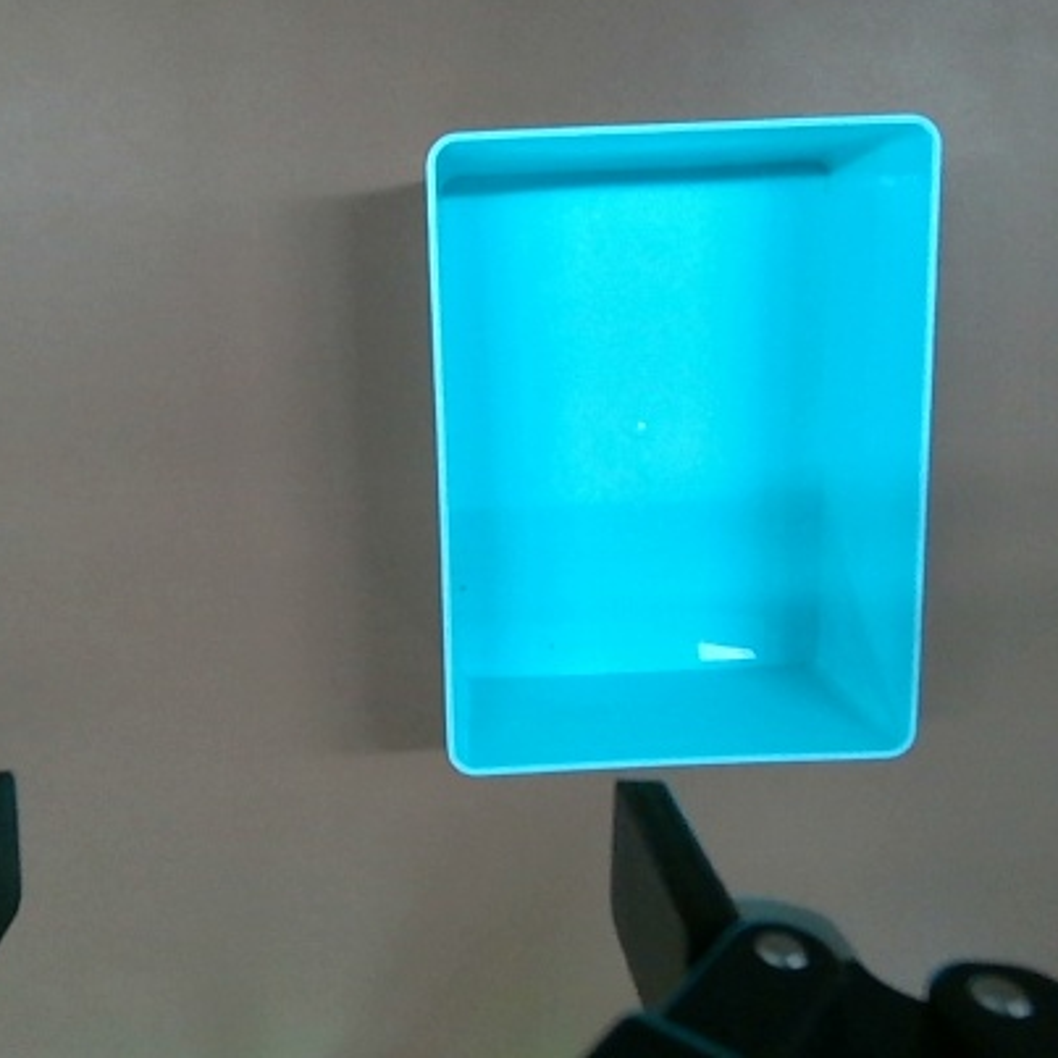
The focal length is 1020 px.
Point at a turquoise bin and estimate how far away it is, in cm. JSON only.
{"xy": [686, 311], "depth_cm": 57.4}
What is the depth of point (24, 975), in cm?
63.8
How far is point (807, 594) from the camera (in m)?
0.594
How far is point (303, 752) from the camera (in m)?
0.614
